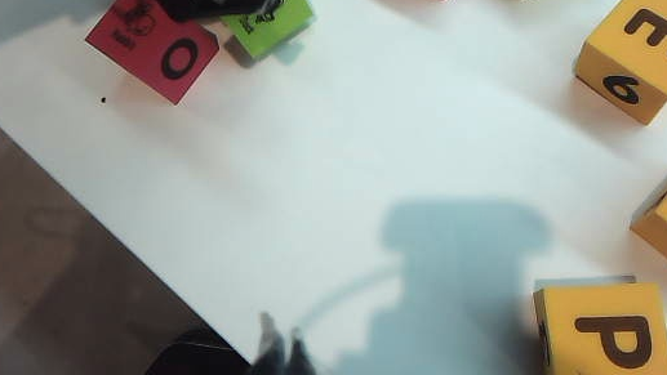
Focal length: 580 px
Query: If the yellow cube at (656, 38) were slid right in the camera's view with the gripper held still, would the two get closer?
Result: no
Query: To back away from the yellow cube at (656, 38), should the gripper move toward the left or right side of the image?
Result: left
